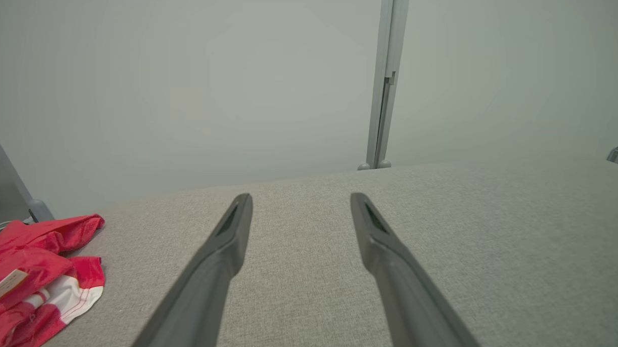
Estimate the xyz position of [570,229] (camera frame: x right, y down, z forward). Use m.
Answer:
(0.318, 0.067, 0.284)

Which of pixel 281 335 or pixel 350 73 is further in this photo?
pixel 350 73

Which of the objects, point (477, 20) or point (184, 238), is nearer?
point (184, 238)

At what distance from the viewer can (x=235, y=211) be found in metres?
0.093

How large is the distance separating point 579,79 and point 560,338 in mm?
979

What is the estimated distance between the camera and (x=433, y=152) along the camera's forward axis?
814 mm

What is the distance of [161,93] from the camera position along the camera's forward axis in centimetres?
59.8

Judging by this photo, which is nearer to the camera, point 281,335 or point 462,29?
point 281,335

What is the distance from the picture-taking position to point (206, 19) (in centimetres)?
55.0

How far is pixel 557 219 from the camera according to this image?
30.2cm

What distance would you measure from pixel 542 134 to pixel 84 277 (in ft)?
4.014

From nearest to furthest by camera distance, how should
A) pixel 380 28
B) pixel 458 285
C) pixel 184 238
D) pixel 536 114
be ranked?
pixel 458 285
pixel 184 238
pixel 380 28
pixel 536 114

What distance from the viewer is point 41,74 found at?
1.743 ft

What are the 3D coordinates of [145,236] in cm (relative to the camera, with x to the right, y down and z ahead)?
(-21.3, 8.2, 31.3)

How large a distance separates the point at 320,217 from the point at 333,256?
7.3cm

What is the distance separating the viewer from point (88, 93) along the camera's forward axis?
1.866ft

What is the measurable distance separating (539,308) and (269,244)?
260 millimetres

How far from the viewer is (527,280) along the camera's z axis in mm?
224

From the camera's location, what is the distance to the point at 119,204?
403 mm

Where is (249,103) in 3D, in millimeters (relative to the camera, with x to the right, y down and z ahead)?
(-153, -180, 644)

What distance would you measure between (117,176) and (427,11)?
36.51 inches

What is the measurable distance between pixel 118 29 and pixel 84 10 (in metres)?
0.070

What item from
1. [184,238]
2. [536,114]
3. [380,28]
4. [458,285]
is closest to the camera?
[458,285]
